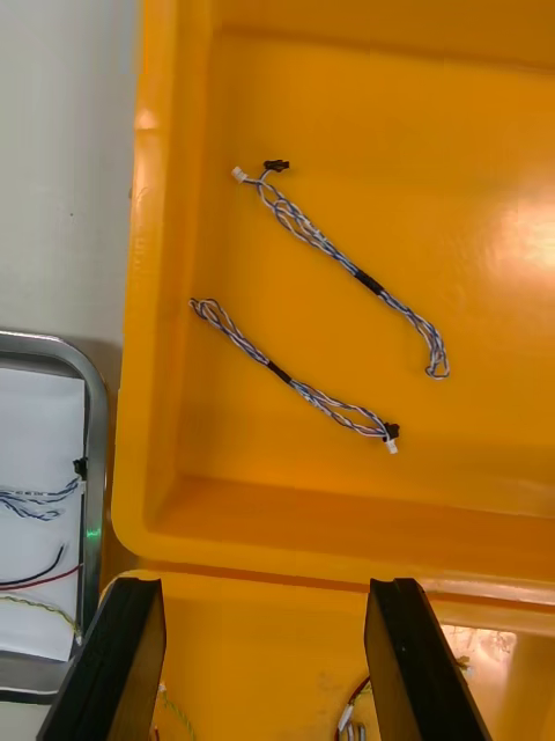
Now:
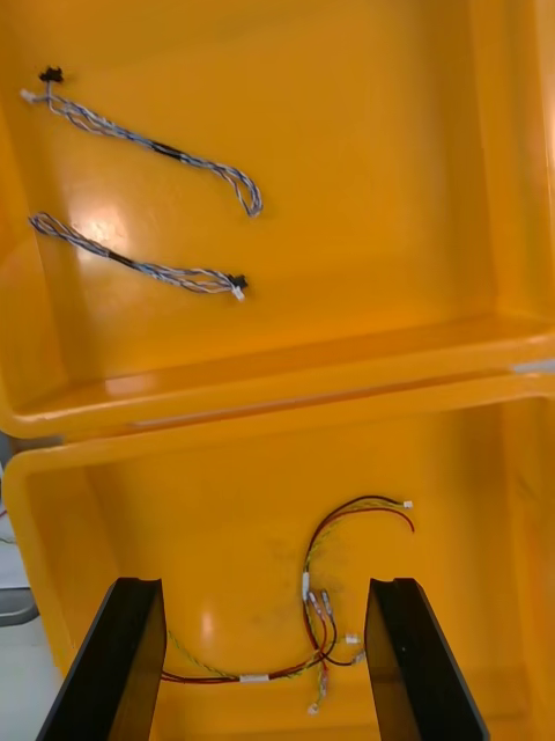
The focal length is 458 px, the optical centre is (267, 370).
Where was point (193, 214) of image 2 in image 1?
[371, 353]
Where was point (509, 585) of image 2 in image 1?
out of view
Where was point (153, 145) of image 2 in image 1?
[356, 272]
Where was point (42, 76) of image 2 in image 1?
[266, 163]
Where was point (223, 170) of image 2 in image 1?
[419, 322]
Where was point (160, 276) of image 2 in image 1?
[313, 400]
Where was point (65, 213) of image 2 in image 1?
[237, 309]
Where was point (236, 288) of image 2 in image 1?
[390, 441]
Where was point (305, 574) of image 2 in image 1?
[350, 708]
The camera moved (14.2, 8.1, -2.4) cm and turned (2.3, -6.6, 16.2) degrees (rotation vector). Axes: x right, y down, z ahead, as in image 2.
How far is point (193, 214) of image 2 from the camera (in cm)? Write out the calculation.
Same point in image 1: (371, 353)
Lens distortion: small
Corrected for the turn = (371, 353) rotated by (-2.3, 6.6, -16.2) degrees = (421, 334)
Parallax in x = 421 − 193 = 228 px
Pixels from centre = 421 − 267 = 154 px
Depth = (focal length × move right − pixels from centre × move ahead) ÷ parallax = (458 × 14.2 − 154 × (-2.4)) ÷ 228 = (6503.6 − (-369.6)) ÷ 228 = 6873.2 ÷ 228 = 30.1 cm
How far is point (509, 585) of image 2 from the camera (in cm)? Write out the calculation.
Same point in image 1: out of view, so can't triangulate
Depth by eye ≈ 33.3 cm
